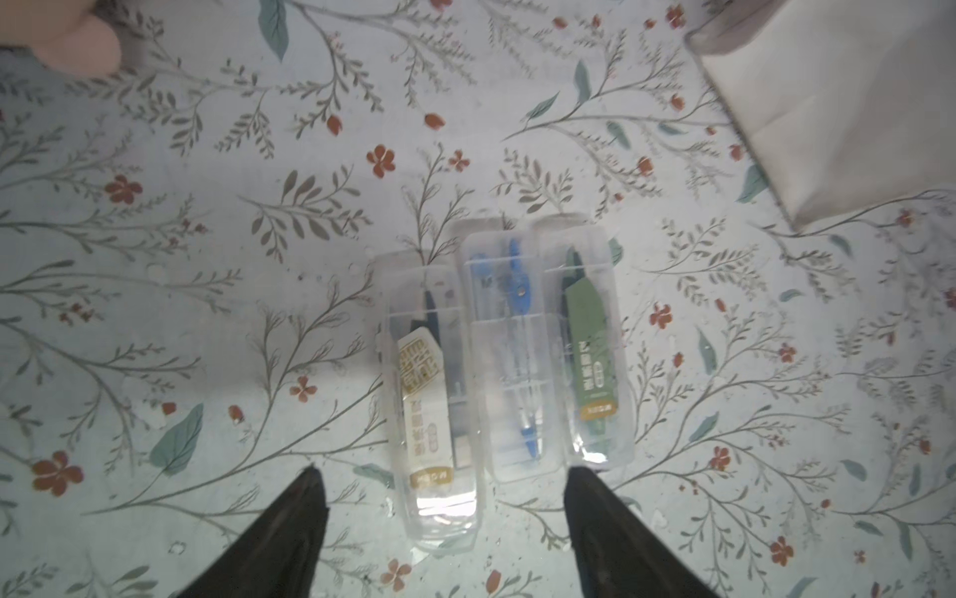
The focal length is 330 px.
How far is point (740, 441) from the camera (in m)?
0.22
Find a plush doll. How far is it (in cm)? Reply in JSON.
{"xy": [71, 40], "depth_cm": 14.6}
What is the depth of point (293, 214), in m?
0.18
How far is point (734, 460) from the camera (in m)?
0.22
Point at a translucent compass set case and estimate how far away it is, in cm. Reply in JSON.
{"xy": [506, 397], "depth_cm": 17.7}
